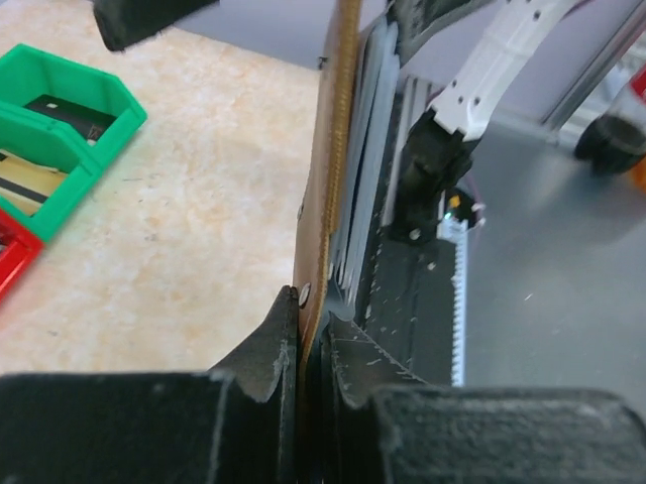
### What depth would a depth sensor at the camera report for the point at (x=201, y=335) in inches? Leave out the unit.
19.1

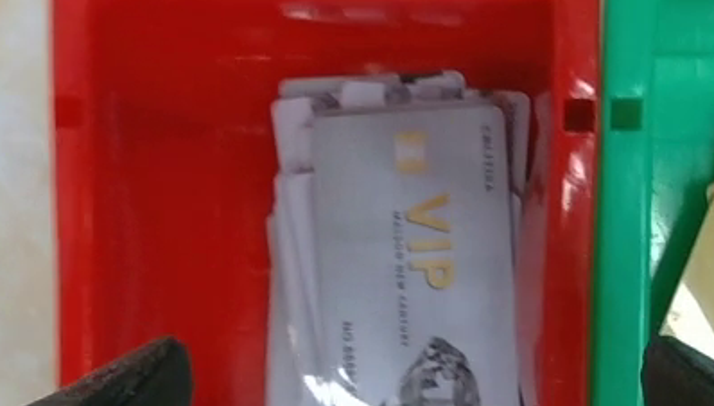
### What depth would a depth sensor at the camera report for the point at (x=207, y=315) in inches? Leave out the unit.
9.6

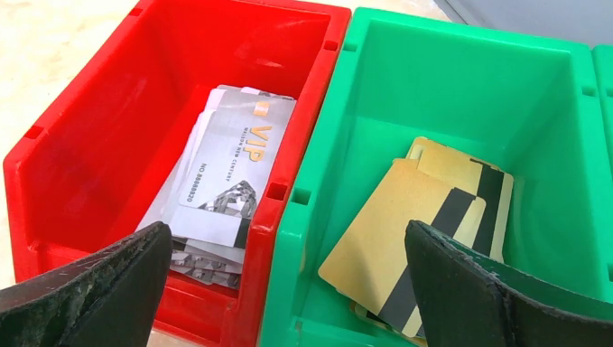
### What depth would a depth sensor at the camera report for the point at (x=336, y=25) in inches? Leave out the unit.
8.1

